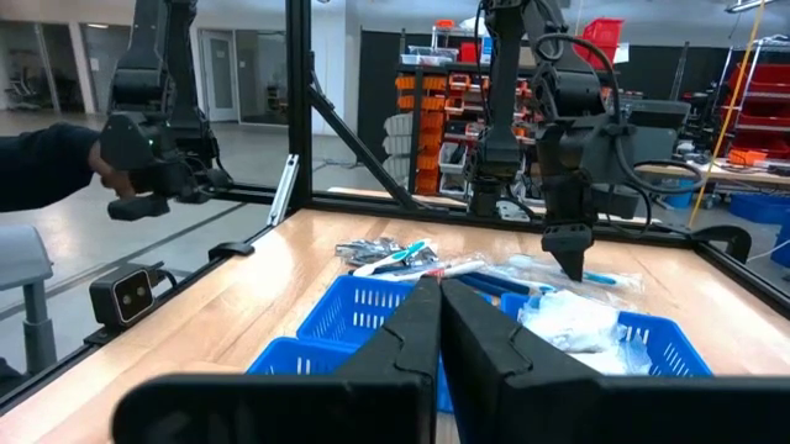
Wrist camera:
<question>Exercise: find the lateral displacement from the fingertips to the small blue basket seen at (675, 358). No need to be exact. Spell it out.</question>
<answer>Twenty-two centimetres to the right.</answer>
<question>Going by the picture from the wrist, should the gripper shift up or shift down to point at the small blue basket seen at (675, 358)?</question>
<answer>Down.</answer>
<question>How far must I push the gripper forward so the fingertips line up with the small blue basket seen at (675, 358)? No need to be exact. Spell it out.</question>
<answer>Seventeen centimetres.</answer>
